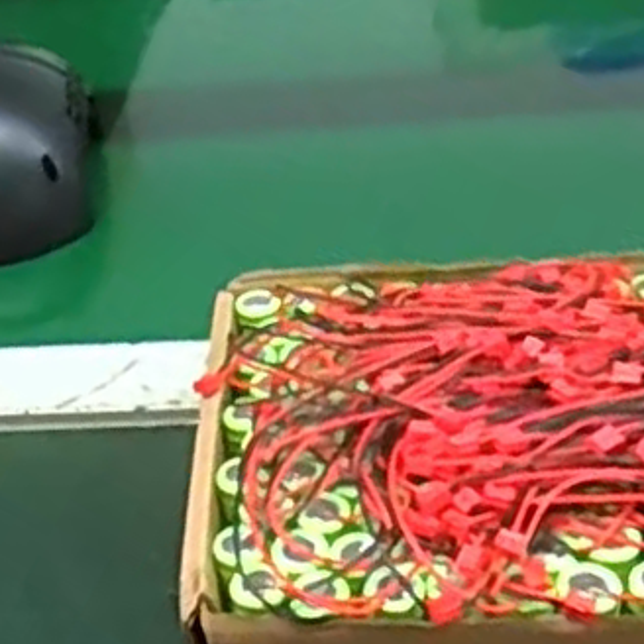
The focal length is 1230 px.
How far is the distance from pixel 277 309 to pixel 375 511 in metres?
0.102

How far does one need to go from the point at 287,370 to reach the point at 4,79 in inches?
9.18

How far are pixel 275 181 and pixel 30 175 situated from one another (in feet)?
0.426

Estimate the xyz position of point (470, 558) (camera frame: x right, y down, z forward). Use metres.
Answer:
(0.033, 0.054, 0.285)

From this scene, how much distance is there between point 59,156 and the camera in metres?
0.518

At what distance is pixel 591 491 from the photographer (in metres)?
0.294

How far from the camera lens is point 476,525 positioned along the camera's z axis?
29.0 centimetres

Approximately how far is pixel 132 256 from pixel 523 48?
41.4 centimetres

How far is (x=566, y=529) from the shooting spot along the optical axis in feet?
0.981

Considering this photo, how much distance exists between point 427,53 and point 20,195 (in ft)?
1.413

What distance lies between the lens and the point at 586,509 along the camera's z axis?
301 mm

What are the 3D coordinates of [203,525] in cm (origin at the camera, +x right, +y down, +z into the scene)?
(-2.9, 5.0, 30.4)

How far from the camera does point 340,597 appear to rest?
28.6 cm

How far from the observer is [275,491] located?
311 mm

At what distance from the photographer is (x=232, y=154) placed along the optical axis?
58.7 centimetres

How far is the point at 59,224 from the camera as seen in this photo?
0.525 metres

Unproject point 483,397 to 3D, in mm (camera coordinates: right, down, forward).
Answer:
(41, 20, 325)

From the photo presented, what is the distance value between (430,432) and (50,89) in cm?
28.6
